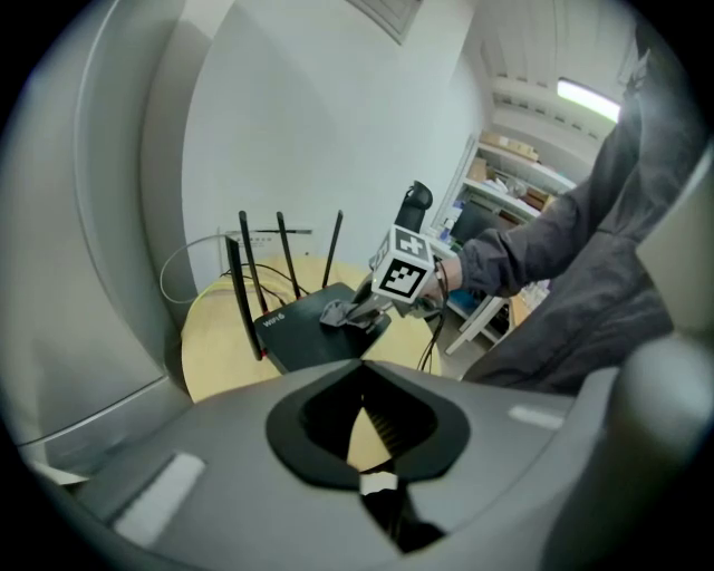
Question: Pixel column 253, row 170 from pixel column 411, row 341, distance?
a) 7.3 inches
b) 4.1 inches
c) 23.8 inches
d) 13.2 inches
Answer: c) 23.8 inches

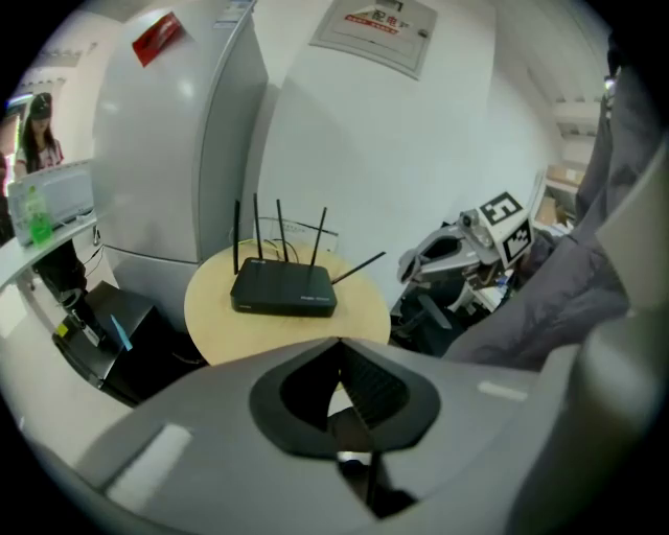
Question: Pixel column 479, row 224 from pixel column 218, row 230, distance?
a) 32.2 inches
b) 56.6 inches
Answer: a) 32.2 inches

